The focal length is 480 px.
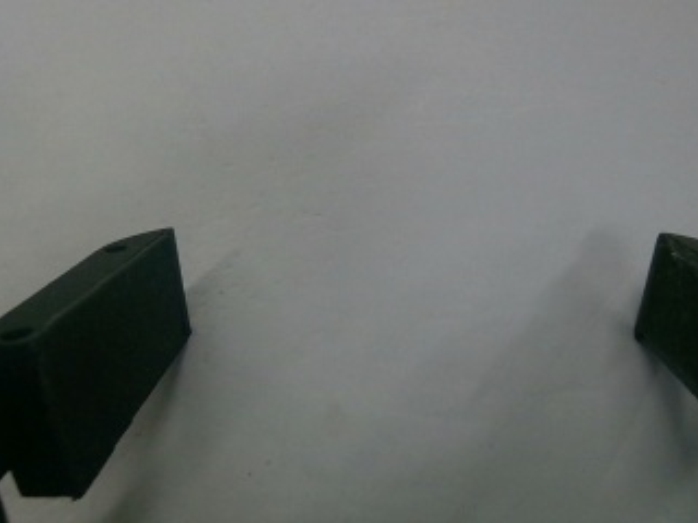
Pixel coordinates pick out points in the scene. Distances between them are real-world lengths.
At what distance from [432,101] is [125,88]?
80 mm

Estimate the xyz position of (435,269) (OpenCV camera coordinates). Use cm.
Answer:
(1.9, 0.2, 10.3)

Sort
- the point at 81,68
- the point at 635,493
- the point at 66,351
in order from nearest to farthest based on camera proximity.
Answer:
the point at 66,351, the point at 635,493, the point at 81,68

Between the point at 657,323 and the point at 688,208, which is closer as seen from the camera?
the point at 657,323

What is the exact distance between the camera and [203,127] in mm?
121

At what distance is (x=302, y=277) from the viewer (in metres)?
0.103

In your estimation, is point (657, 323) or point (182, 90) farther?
point (182, 90)

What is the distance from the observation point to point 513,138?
11.7cm

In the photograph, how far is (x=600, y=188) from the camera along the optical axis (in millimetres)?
110

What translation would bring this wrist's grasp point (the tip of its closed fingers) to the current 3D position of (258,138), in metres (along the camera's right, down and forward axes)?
(-0.040, -0.033, 0.009)

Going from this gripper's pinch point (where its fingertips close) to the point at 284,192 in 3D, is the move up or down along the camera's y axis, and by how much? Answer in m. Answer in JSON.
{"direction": "up", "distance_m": 0.018}

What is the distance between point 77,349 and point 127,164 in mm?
66

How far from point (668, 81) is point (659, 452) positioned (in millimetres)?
99

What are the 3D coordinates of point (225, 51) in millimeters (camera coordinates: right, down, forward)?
(-33, -58, 132)

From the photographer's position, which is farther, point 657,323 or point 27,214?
point 27,214

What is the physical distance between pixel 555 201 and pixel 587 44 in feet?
0.184

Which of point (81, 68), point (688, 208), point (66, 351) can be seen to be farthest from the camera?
point (81, 68)

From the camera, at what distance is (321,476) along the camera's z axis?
0.086m

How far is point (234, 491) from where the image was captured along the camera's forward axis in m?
0.086

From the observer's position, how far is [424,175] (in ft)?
0.371

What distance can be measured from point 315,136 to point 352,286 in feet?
0.136

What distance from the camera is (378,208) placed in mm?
110

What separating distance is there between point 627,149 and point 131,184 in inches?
4.79

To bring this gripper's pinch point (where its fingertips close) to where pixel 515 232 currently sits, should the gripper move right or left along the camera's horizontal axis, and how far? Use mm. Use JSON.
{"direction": "right", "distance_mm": 21}

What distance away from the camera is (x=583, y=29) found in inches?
5.25

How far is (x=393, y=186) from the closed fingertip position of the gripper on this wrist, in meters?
0.021

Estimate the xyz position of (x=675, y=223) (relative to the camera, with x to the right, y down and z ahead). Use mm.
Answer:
(77, -9, 106)
